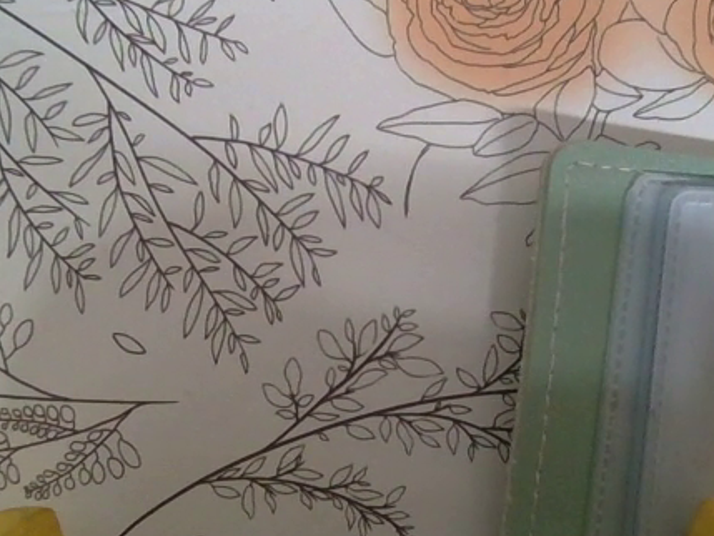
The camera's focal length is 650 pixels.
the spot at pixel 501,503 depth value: 0.100 m
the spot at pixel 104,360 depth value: 0.104 m
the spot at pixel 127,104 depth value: 0.107 m
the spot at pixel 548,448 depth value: 0.097 m
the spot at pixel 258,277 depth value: 0.104 m
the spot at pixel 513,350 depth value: 0.102 m
